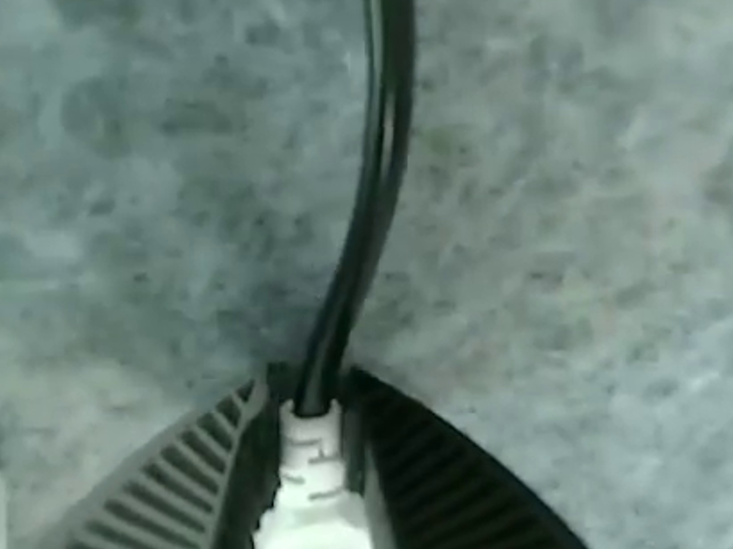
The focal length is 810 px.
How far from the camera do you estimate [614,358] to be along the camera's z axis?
0.452ft

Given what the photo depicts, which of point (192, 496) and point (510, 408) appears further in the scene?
point (510, 408)

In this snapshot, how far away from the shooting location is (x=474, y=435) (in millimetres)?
145

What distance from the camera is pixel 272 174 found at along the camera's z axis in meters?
0.11

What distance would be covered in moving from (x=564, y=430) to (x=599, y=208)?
0.153ft

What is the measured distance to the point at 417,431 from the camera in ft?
0.36

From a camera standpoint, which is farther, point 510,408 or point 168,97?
point 510,408

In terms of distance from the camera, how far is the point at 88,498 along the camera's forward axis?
0.10 meters

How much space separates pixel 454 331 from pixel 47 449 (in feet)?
0.23

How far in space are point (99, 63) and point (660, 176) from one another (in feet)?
0.26

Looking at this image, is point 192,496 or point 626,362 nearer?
point 192,496

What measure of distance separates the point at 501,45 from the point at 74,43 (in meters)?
0.05

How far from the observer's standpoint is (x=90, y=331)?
0.12 m

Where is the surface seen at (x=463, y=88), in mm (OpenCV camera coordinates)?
(13, -25, 107)

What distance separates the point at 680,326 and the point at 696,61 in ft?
0.15

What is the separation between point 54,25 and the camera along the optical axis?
0.10 meters

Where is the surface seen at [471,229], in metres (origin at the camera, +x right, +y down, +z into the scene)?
(0.016, -0.007, 0.120)

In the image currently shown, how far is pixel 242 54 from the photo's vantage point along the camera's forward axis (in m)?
0.10

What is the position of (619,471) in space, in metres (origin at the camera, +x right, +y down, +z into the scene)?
(0.049, 0.038, 0.155)

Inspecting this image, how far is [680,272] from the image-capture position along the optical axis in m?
0.13

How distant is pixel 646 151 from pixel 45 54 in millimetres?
81
